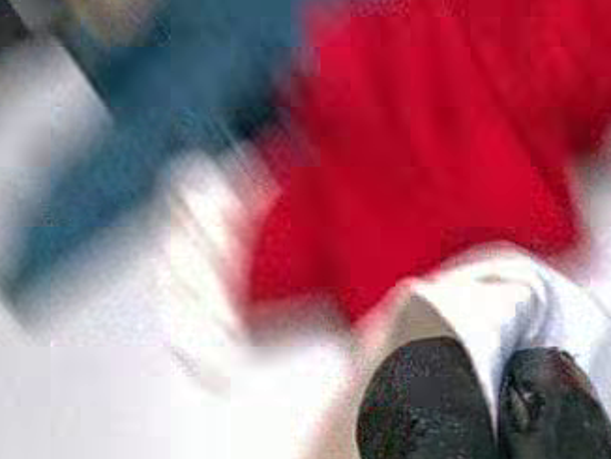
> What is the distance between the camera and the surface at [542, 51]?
Roughly 14.7 in.
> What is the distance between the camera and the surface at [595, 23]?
Roughly 14.9 in.
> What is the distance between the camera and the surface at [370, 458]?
Roughly 2.7 in.
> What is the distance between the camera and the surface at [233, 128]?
Roughly 18.5 in.
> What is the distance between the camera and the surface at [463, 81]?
Roughly 14.4 in.
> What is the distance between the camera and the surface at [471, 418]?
Roughly 2.7 in.
